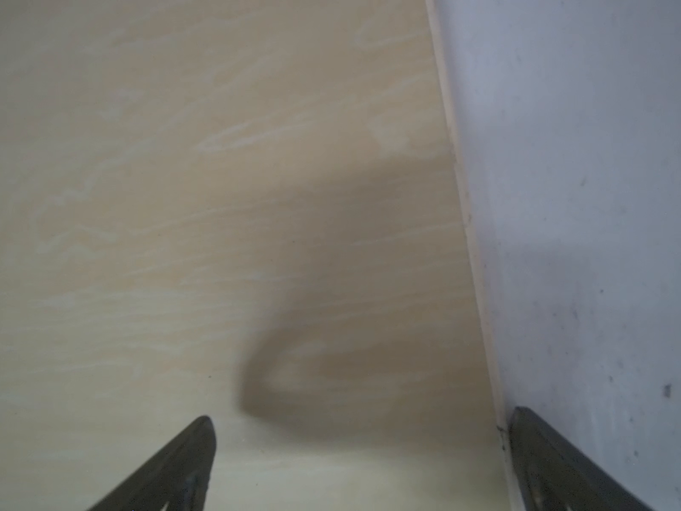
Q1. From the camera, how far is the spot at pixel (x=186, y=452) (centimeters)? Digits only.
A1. 8.3

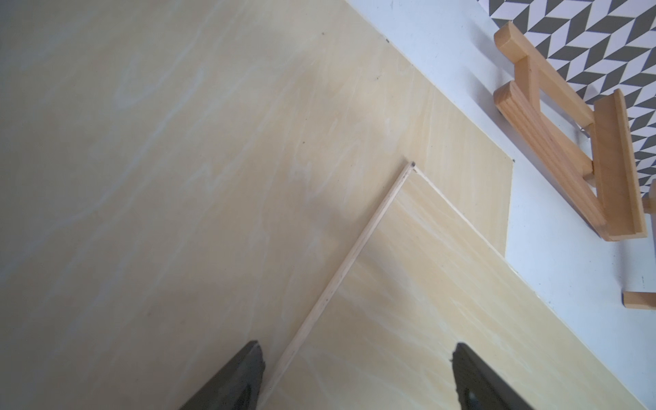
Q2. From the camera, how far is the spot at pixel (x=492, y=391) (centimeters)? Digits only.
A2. 6.4

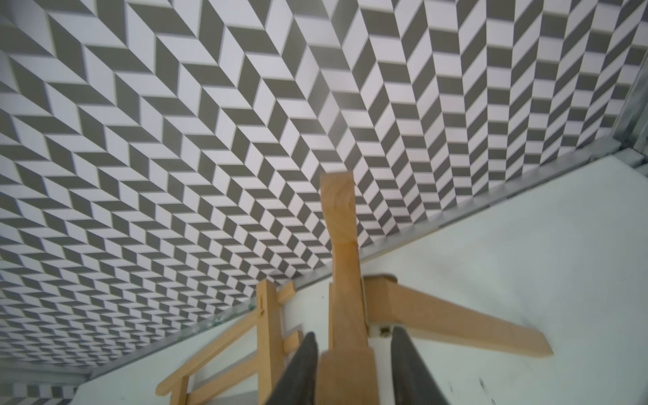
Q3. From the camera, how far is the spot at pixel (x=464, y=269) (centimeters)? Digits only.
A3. 29.7

